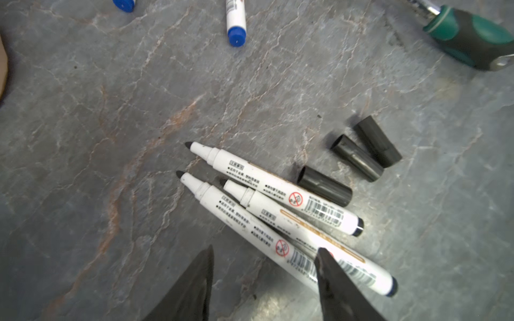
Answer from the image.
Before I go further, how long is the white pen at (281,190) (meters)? 0.129
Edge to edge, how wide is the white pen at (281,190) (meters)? 0.013
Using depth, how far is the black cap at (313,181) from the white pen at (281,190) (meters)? 0.022
